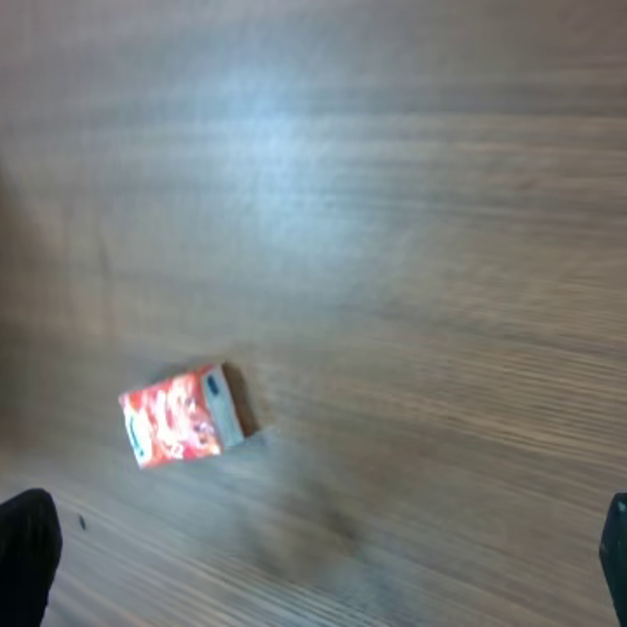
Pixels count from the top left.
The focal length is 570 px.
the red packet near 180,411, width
5.0 cm
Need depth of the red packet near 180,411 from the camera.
33.5 cm
